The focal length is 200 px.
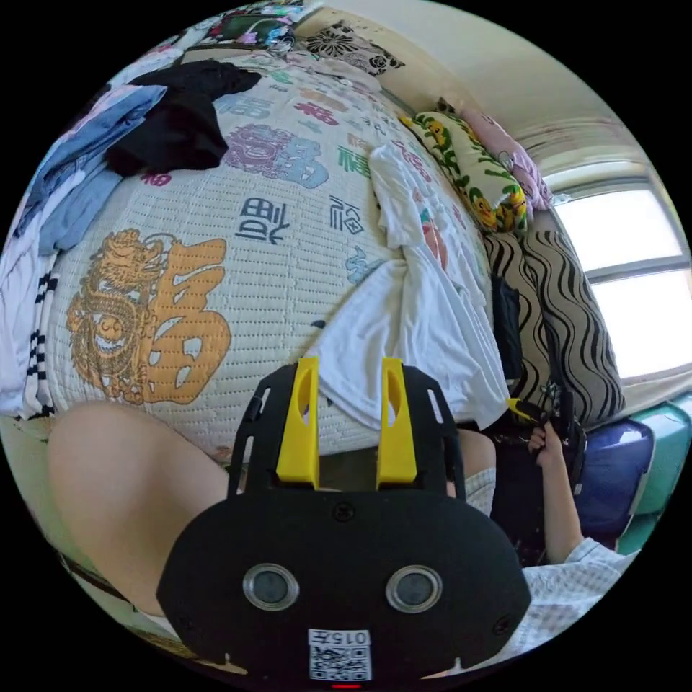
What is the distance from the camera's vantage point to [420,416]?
81 millimetres

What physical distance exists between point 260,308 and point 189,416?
0.436 ft

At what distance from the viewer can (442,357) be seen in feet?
1.222

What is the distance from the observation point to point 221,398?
0.566ft

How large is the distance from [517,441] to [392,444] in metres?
0.839

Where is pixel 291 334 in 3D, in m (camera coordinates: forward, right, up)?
(0.221, -0.065, 0.022)

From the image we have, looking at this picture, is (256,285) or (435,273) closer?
(256,285)

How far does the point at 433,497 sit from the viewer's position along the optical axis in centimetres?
4.8

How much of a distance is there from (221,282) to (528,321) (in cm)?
121.2

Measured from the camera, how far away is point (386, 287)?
0.321 meters

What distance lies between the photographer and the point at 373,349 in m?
0.286

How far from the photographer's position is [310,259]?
243 mm

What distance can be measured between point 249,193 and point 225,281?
0.136 metres

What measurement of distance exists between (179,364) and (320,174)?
356 mm

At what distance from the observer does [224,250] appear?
182mm

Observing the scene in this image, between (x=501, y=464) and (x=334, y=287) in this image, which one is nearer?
(x=334, y=287)

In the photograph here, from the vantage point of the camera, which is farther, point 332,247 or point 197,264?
point 332,247

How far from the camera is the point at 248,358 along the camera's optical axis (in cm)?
19.1

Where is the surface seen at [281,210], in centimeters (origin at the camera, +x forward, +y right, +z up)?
(22.4, -9.2, 19.3)

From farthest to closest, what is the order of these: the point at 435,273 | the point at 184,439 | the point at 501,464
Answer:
the point at 501,464
the point at 435,273
the point at 184,439

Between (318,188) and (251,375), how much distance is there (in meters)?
0.302

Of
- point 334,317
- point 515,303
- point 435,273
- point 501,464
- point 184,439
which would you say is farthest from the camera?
point 515,303

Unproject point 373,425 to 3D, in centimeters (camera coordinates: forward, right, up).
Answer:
(27.7, 3.4, -10.1)
